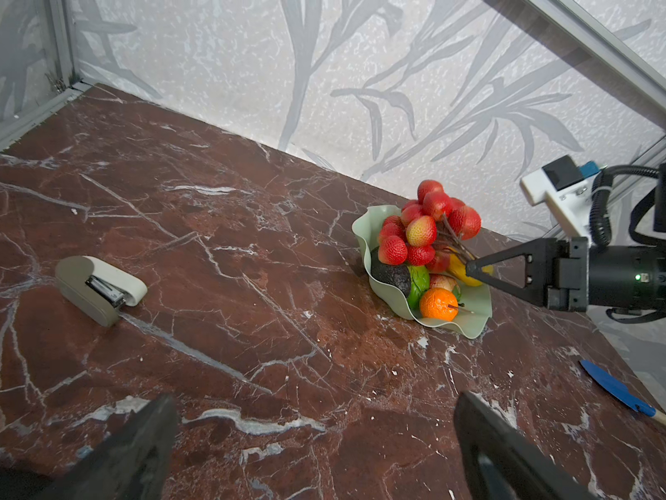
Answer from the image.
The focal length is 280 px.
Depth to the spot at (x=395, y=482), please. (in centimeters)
26.7 cm

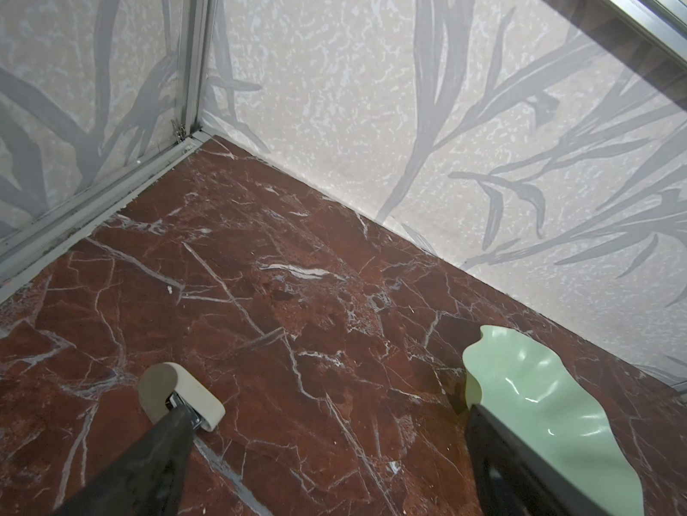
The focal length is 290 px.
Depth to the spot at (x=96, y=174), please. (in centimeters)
37.4 cm

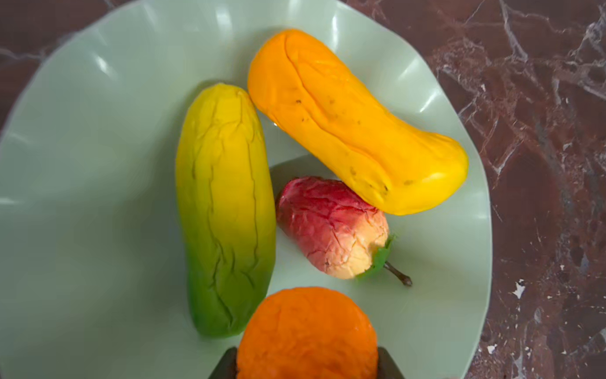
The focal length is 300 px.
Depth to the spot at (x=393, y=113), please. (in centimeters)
18.2 cm

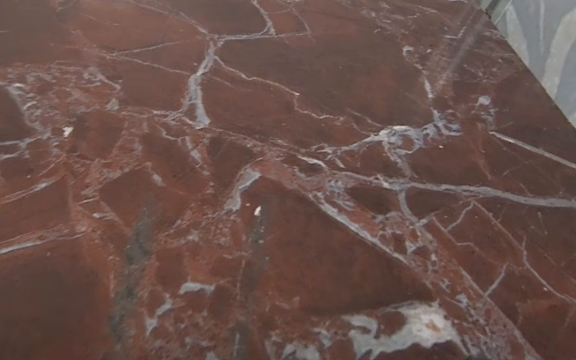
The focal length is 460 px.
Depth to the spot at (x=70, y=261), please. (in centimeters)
18.5 cm

